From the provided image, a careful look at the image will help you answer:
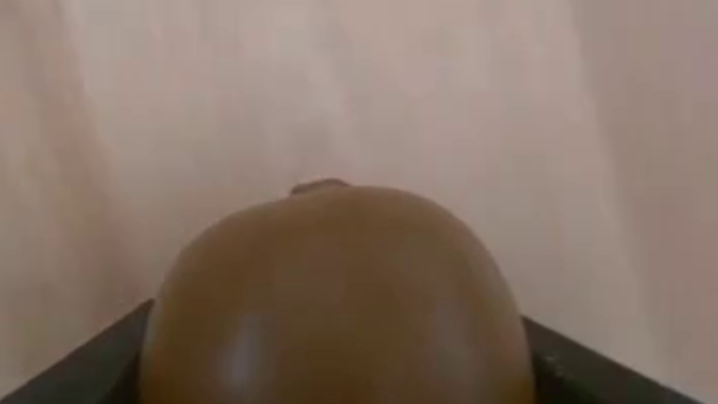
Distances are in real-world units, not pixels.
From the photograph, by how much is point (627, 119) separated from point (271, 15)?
76mm

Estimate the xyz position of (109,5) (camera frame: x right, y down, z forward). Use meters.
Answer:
(-0.050, -0.039, 0.124)

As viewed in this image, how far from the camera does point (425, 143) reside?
13.4cm

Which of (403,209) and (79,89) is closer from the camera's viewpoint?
(403,209)

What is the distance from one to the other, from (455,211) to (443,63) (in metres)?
0.030

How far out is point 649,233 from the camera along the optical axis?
0.141m

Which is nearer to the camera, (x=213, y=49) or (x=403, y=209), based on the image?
(x=403, y=209)

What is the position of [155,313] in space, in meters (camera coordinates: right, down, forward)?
(-0.026, 0.014, 0.080)

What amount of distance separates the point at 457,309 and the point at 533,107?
7.4 centimetres

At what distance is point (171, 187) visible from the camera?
0.124 meters

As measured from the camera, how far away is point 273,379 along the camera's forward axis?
69 millimetres

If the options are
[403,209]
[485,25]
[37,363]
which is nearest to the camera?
[403,209]

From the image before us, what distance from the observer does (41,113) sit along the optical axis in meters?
0.120

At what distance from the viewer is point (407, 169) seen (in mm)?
133

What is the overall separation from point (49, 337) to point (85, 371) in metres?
0.056

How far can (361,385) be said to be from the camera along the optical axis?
7.0 cm

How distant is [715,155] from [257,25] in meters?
0.098

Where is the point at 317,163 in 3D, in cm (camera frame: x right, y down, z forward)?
(-0.9, -0.8, 13.0)

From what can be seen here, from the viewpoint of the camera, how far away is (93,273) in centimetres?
12.0

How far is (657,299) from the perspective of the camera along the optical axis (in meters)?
0.140

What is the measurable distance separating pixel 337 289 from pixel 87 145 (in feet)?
0.242

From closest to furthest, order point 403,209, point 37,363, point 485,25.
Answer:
point 403,209, point 37,363, point 485,25

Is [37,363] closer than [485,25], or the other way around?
[37,363]
